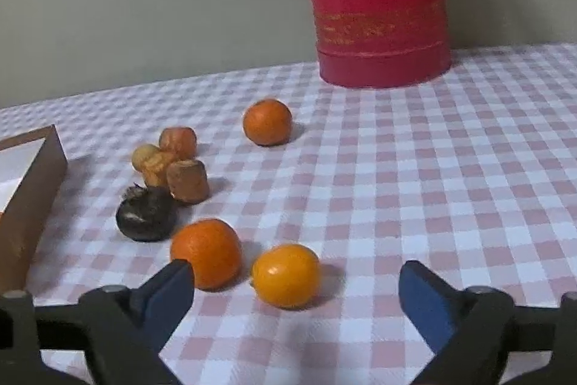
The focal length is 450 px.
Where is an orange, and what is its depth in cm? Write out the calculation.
Pixel: (209, 243)
Endpoints: (186, 226), (232, 278)
Apparent size = √((232 − 186)² + (278 − 226)²) = 69 px
Physical size ≈ 3.7 cm
Distance = focal length × physical size / apparent size = 450 × 3.7 / 69 = 24.1 cm
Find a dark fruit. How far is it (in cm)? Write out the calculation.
Pixel: (148, 210)
Endpoints: (144, 241), (148, 186)
Apparent size = √((148 − 144)² + (241 − 186)²) = 55 px
Physical size ≈ 3.6 cm
Distance = focal length × physical size / apparent size = 450 × 3.6 / 55 = 29.5 cm
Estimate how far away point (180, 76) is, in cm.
65.6
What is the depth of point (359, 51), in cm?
45.1
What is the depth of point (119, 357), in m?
0.066
